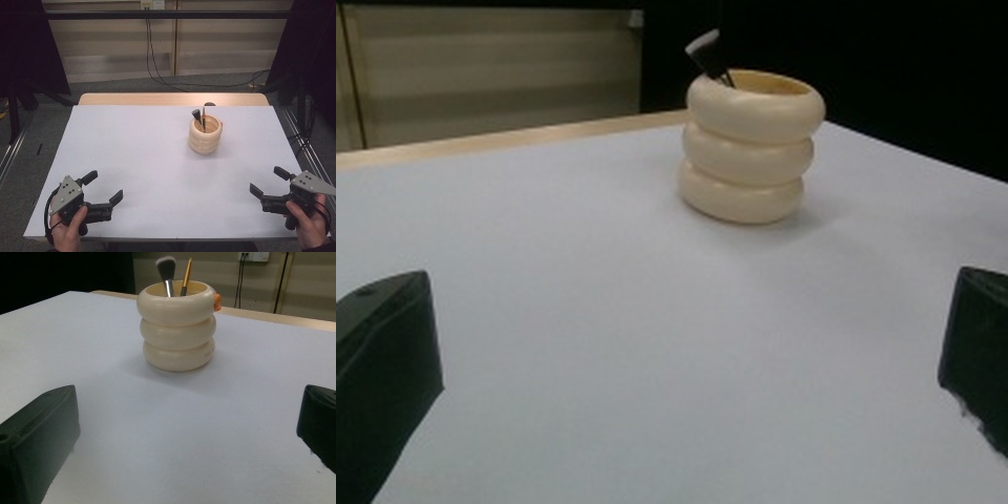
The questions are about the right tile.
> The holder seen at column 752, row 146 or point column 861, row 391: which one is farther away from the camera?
the holder seen at column 752, row 146
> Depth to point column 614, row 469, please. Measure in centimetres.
20.4 centimetres
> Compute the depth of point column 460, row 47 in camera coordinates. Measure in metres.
1.459 metres
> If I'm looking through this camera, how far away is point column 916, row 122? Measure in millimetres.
999 millimetres
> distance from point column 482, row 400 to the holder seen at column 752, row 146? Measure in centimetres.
24.9 centimetres
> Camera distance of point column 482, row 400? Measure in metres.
0.224 metres
